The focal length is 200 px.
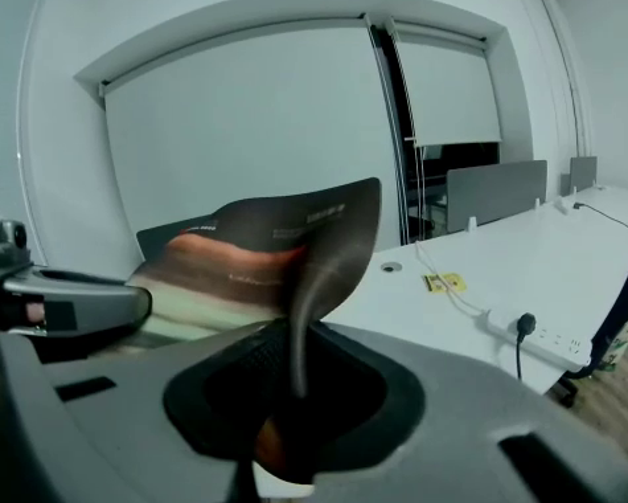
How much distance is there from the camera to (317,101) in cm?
63.0

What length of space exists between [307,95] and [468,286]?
0.816m

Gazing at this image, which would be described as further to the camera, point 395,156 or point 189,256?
point 395,156

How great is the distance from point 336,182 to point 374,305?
0.500 meters

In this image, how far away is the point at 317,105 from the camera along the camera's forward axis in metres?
0.636

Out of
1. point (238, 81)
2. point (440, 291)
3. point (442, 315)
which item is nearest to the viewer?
point (442, 315)

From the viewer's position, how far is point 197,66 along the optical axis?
0.502 metres

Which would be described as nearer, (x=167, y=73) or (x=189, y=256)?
(x=189, y=256)

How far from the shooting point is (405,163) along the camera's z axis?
2.646 ft

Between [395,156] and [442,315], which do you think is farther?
[395,156]

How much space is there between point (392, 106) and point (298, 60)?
1.423 ft

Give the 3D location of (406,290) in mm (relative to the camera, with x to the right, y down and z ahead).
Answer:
(236, 103, 490)

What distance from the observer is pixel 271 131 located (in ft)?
2.139

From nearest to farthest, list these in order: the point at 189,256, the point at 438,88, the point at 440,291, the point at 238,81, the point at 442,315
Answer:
the point at 189,256
the point at 442,315
the point at 440,291
the point at 238,81
the point at 438,88

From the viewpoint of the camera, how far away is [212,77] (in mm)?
532

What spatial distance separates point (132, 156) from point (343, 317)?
100.7cm

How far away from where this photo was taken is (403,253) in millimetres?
659

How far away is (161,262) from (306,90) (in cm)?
78.4

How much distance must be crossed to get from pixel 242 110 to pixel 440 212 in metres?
0.966

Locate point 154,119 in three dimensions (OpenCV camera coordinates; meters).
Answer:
(-0.655, -0.521, 0.552)

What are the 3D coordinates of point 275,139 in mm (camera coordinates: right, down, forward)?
(-143, -421, 665)

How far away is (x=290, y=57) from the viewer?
1.795 feet

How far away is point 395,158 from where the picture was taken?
755 mm
